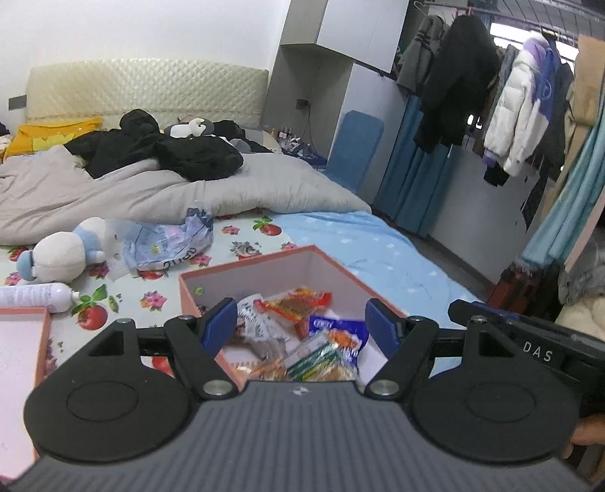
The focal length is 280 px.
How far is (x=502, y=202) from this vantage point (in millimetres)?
1797

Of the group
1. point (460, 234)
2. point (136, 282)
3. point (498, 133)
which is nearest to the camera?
point (136, 282)

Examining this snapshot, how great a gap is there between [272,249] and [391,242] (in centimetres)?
46.6

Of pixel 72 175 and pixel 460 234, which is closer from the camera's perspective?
pixel 72 175

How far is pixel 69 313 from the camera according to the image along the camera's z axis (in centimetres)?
40.7

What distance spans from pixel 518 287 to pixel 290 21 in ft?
7.839

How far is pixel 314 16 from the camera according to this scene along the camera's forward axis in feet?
4.799

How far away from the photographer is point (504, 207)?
5.874ft

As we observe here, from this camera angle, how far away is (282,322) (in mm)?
528

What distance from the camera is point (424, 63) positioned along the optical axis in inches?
51.19

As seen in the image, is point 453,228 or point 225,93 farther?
point 453,228

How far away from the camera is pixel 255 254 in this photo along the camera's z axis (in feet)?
2.457

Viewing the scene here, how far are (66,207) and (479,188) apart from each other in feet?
8.257

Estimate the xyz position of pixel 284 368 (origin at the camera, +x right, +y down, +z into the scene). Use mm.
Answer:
(-26, 195, 392)

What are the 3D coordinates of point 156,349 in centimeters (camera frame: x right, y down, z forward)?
(-5.0, 3.9, 8.3)

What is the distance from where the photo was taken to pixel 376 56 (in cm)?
175.5

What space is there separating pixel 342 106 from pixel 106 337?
6.970ft

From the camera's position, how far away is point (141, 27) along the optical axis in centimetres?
128.0

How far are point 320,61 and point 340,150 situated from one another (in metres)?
0.811

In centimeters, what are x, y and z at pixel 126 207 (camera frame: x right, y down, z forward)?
(-46.9, -8.2, 64.7)

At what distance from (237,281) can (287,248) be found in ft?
0.942

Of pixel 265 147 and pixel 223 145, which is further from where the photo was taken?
pixel 265 147

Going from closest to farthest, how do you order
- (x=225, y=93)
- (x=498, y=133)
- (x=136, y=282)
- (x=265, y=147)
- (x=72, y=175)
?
(x=136, y=282) < (x=72, y=175) < (x=498, y=133) < (x=265, y=147) < (x=225, y=93)
